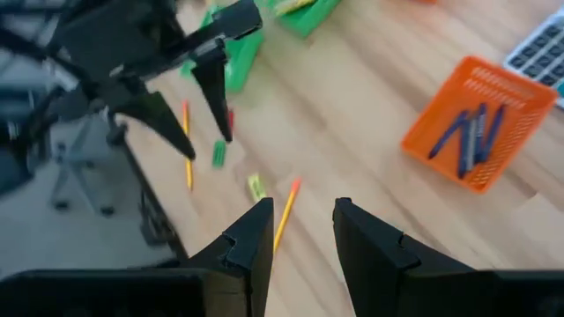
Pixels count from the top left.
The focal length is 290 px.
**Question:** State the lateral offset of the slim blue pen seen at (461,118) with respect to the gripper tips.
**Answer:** right 24.7 cm

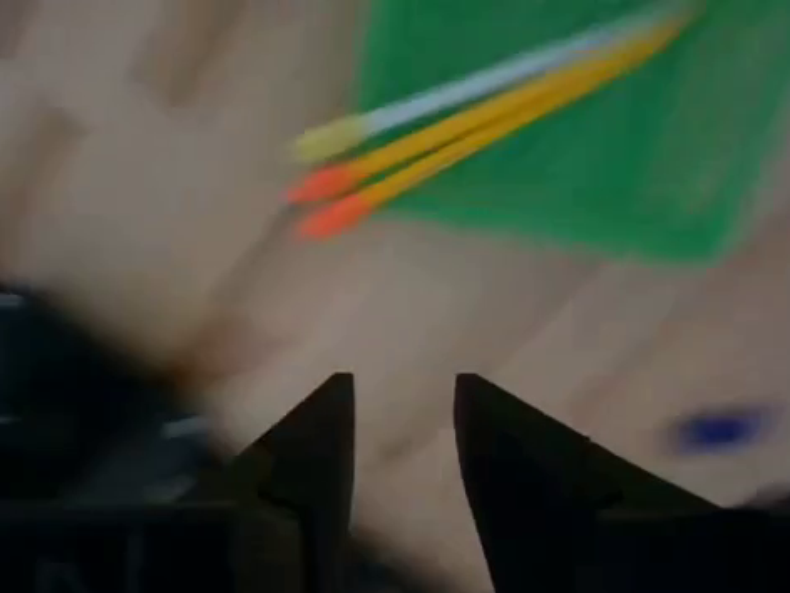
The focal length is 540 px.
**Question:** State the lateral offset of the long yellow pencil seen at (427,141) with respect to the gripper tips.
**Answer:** right 1.3 cm

